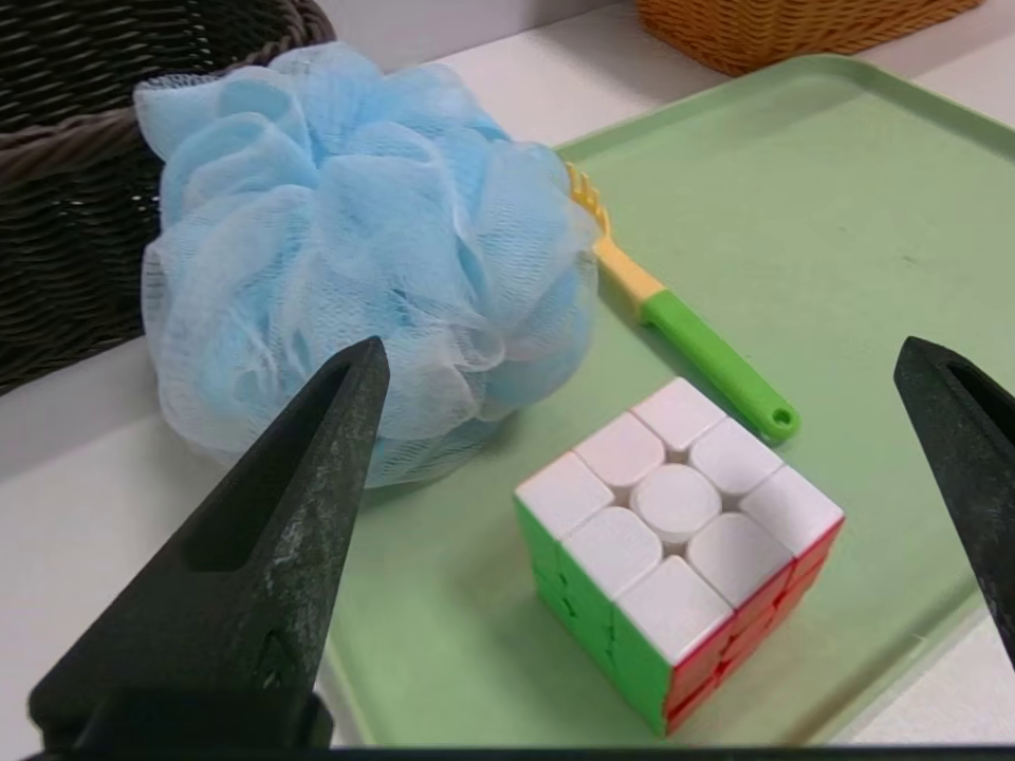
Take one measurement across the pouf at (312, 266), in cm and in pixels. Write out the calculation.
True size ~ 11.6 cm
Opposite edges: (142, 273), (591, 255)
Size in the image = sqrt((591 - 142)**2 + (273 - 255)**2) = 449 px
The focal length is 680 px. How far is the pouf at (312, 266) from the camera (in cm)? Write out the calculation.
Distance from the camera = focal length * true size / size in the image = 680 * 11.6 / 449 = 17.6 cm
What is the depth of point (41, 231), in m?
0.22
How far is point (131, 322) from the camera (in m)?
0.27
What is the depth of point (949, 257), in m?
0.29
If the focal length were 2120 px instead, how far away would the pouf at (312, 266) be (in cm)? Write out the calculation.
Distance from the camera = focal length * true size / size in the image = 2120 * 11.6 / 449 = 54.8 cm
